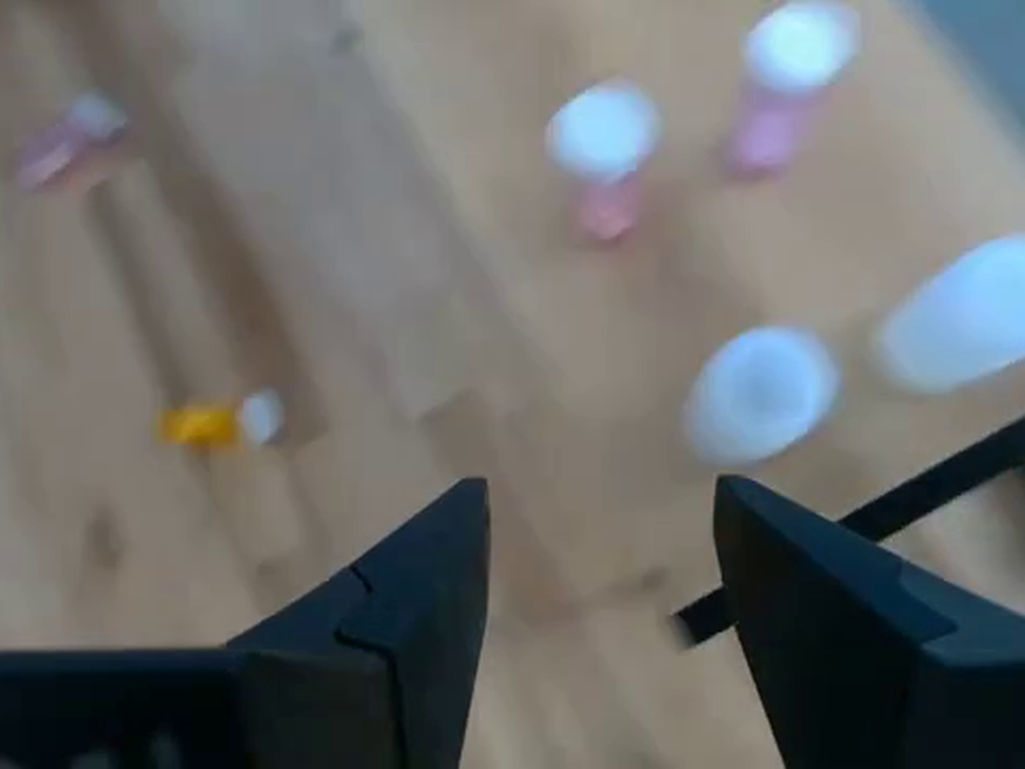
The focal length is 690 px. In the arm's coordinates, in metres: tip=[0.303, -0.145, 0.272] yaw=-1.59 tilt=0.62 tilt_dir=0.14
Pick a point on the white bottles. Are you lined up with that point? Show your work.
White bottles: pixel (763, 389)
Where the gripper would land if lowered vertically: (624, 547)
Error right in the picture ≈ 0.036 m
Error up in the picture ≈ 0.035 m
Picture right, in the arm's axes = (cos(yaw), sin(yaw)) = (cos(-1.59), sin(-1.59)) = (-0.019, -1.000)
Picture up, in the arm's axes = (-sin(yaw), cos(yaw)) = (1.000, -0.019)
Move = error right × picture right + error up × picture up = 0.036 × (-0.019, -1.000) + 0.035 × (1.000, -0.019) = (0.034, -0.037) m
Target = tip + move = (0.303, -0.145) + (0.034, -0.037) = (0.337, -0.182) m
Distance to move = √(0.034² + (-0.037)²) = 0.050 m
Lined up (within 0.02 m)? 0.050 ≥ 0.02, so no
